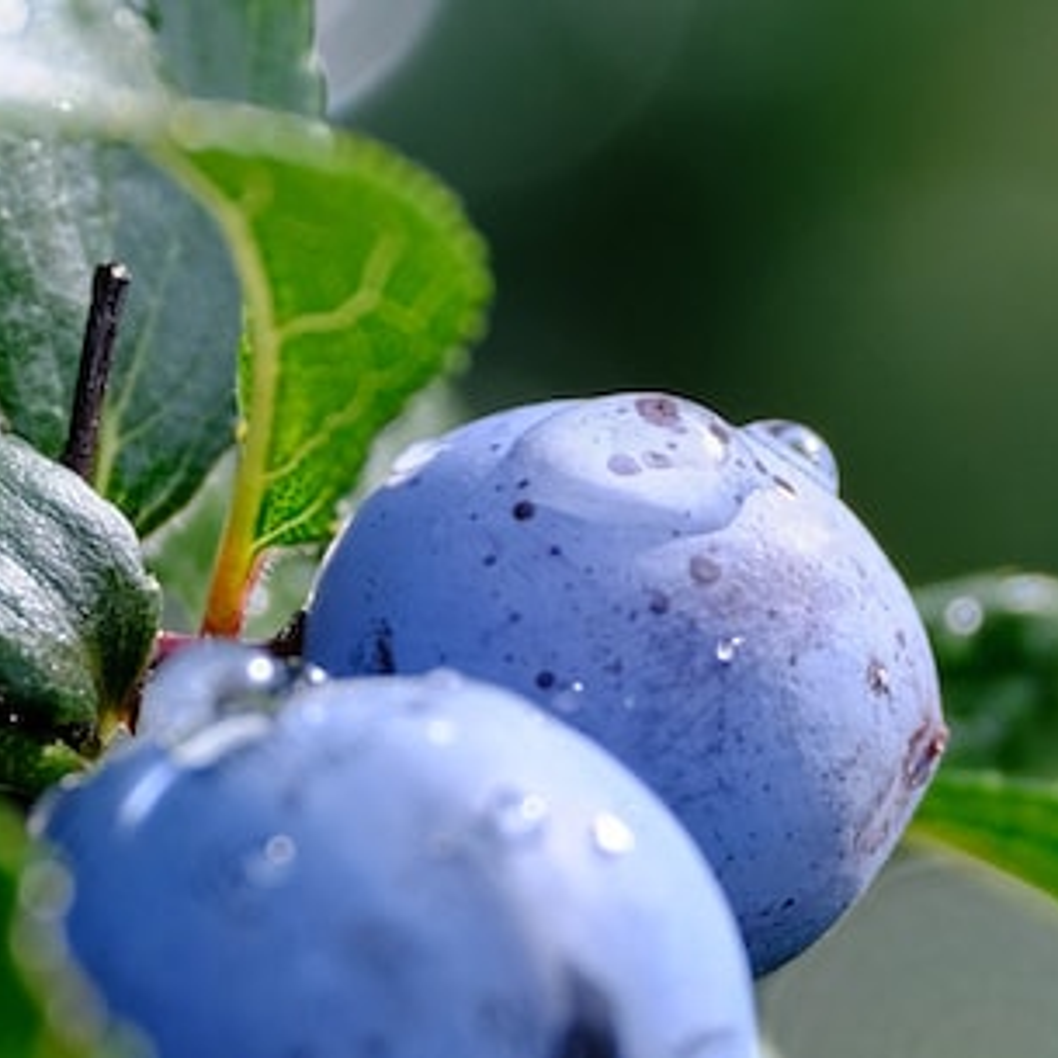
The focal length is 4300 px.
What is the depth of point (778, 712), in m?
0.082
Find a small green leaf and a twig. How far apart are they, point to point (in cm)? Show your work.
Small green leaf: pixel (320, 310), depth ≈ 9.0 cm
Twig: pixel (95, 369), depth ≈ 8.9 cm
Offset in the image plane ≈ 0.5 cm
Depth offset = 9.0 - 8.9 = 0.1 cm
Distance = √(offset in the image plane² + depth offset²) = √(0.5² + 0.1²) = 0.5 cm
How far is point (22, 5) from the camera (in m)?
0.089
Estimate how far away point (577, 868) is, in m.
0.073
